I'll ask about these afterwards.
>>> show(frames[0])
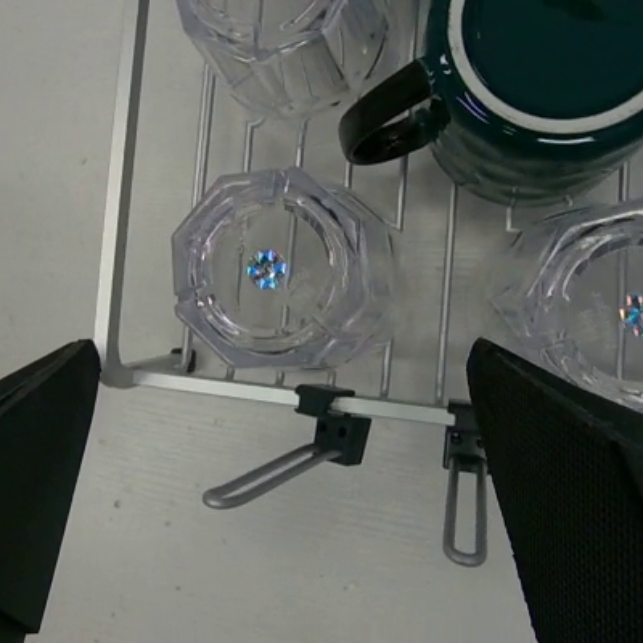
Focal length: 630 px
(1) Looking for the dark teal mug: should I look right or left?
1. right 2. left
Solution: 1
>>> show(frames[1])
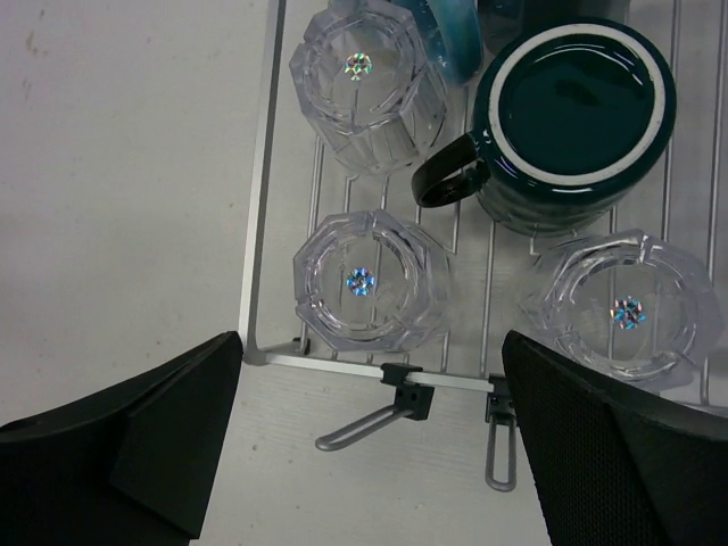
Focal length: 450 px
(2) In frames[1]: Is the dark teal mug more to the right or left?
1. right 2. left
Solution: 1
